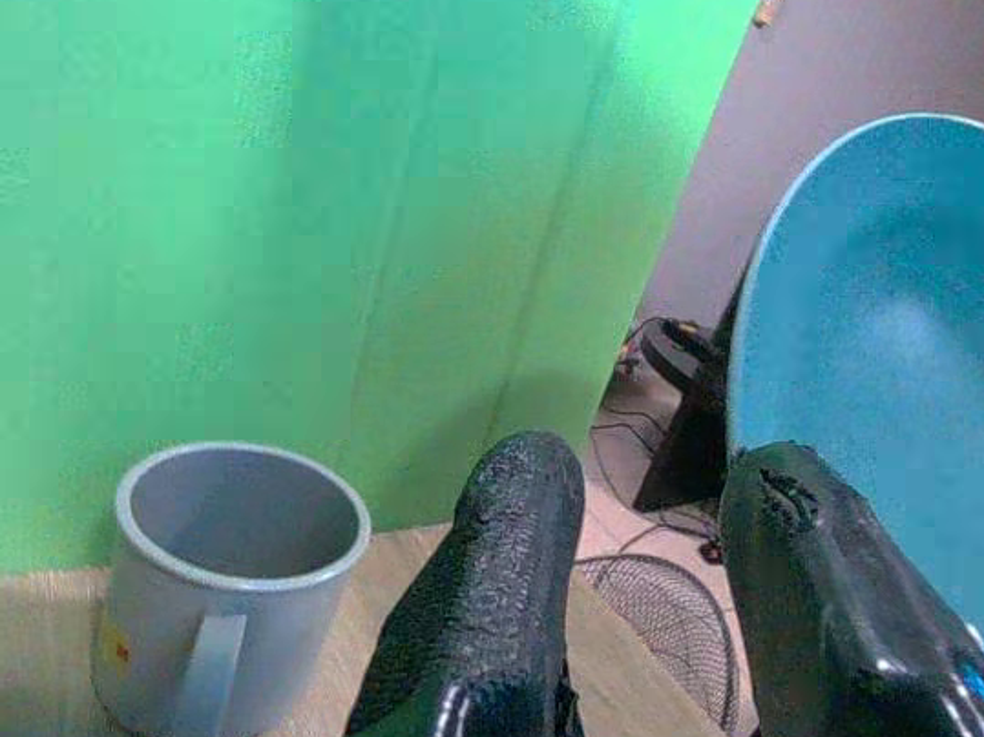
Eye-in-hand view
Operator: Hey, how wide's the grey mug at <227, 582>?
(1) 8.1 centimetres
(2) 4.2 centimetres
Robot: (1)
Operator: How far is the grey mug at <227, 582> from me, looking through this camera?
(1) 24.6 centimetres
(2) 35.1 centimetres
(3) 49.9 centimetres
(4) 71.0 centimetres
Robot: (1)
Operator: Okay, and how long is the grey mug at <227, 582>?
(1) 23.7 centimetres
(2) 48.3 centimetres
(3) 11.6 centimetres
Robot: (3)
